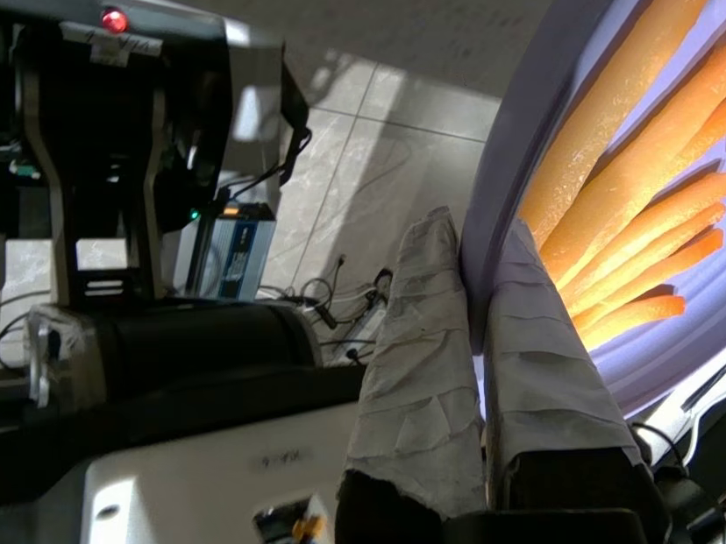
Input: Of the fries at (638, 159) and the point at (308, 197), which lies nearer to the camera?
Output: the fries at (638, 159)
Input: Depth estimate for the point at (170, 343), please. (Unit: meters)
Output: 0.417 m
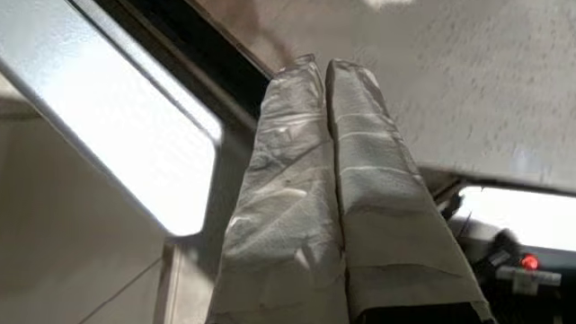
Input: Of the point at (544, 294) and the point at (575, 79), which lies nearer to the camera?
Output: the point at (575, 79)
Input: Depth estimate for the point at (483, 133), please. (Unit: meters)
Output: 0.413 m
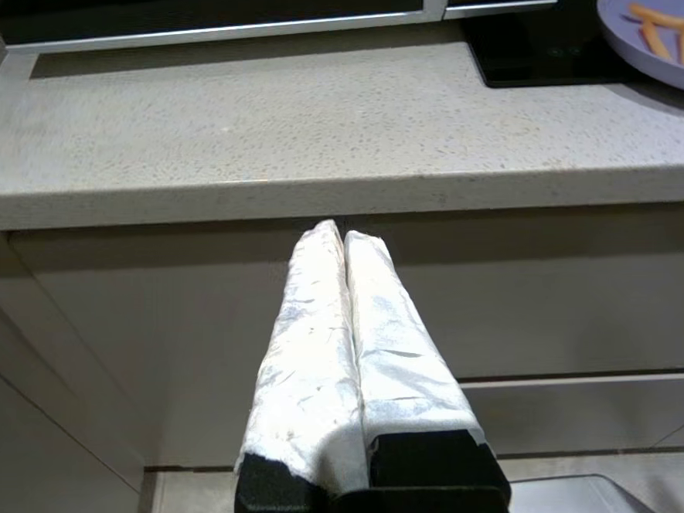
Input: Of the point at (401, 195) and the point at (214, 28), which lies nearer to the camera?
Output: the point at (401, 195)
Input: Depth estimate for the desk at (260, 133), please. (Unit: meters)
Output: 0.393 m
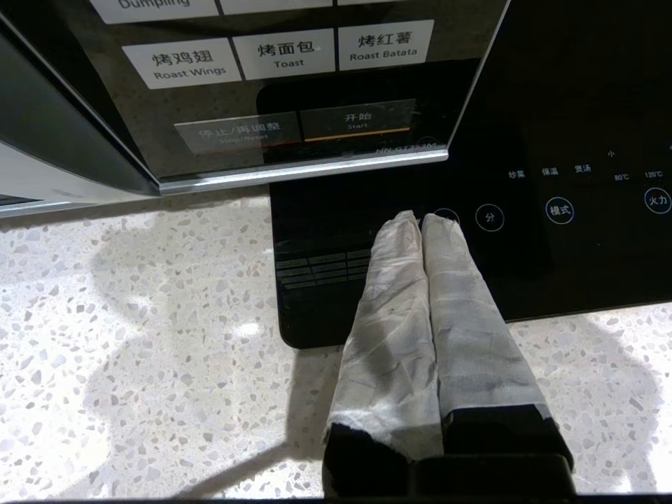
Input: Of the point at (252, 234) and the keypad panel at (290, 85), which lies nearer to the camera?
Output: the keypad panel at (290, 85)
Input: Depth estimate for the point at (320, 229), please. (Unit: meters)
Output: 0.180 m
